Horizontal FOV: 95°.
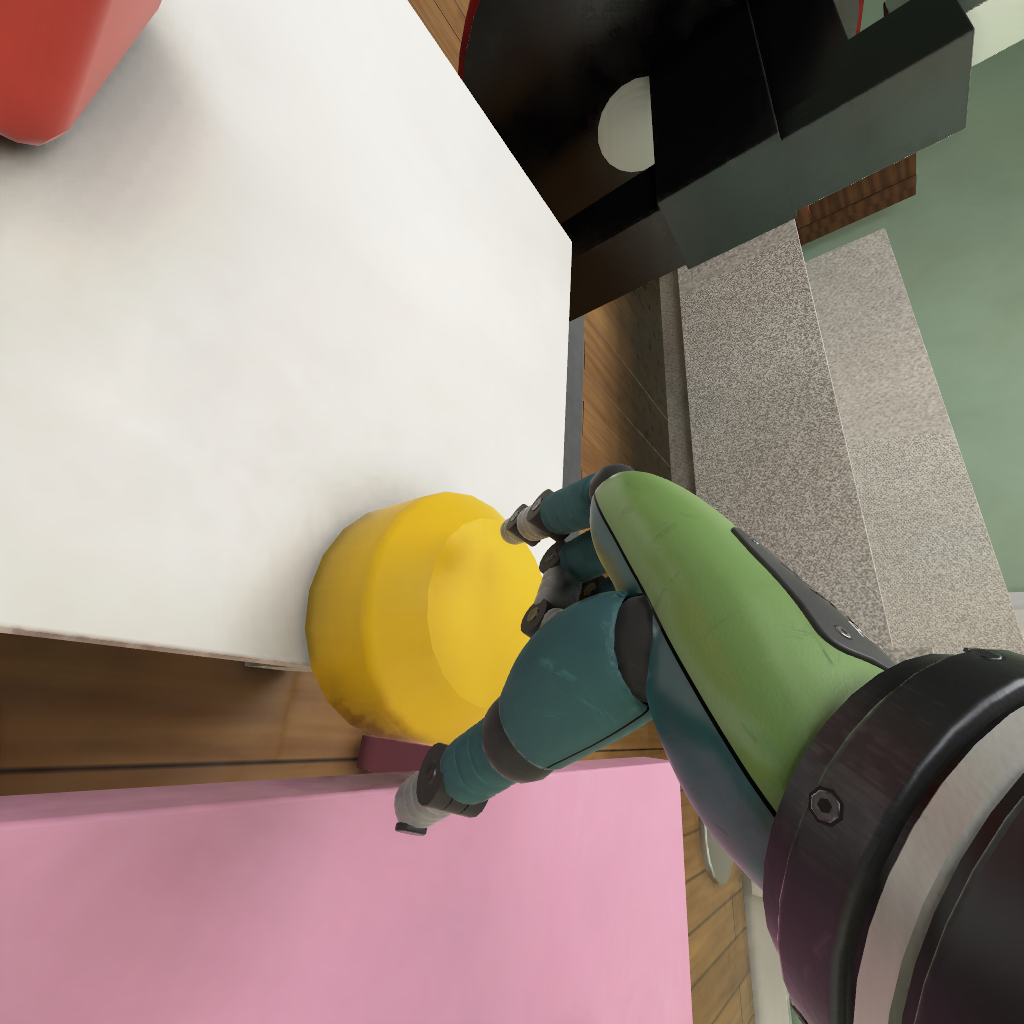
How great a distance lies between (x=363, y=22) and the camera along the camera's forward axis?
1.181ft

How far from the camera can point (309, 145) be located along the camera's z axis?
29.7 centimetres

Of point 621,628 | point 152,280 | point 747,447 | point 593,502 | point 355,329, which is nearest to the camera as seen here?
point 621,628

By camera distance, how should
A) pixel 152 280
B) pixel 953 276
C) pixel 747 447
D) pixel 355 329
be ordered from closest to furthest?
pixel 152 280
pixel 355 329
pixel 747 447
pixel 953 276

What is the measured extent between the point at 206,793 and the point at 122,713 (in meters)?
0.45

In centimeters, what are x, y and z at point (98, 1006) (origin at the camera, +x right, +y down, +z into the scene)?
(-11.7, 14.0, 13.1)

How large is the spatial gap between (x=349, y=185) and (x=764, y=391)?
127.6 cm

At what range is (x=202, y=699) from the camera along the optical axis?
55.2cm

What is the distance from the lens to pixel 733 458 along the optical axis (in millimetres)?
1281

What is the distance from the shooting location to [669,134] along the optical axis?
633 millimetres

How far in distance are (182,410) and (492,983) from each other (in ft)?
1.06

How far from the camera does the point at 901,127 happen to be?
50.5cm

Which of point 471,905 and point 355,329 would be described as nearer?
point 471,905

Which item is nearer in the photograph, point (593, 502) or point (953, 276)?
point (593, 502)

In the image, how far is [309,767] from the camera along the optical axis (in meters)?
0.64

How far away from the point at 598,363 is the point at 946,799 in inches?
69.76

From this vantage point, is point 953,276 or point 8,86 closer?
point 8,86

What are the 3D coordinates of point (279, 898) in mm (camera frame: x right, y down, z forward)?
(-86, 143, 172)

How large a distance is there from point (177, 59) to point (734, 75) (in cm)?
66.4

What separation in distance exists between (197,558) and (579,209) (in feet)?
3.21

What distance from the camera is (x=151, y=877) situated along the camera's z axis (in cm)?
14.5

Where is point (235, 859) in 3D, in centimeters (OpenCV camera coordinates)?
(-9.7, 12.2, 16.3)

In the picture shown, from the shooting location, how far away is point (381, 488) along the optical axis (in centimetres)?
29.3
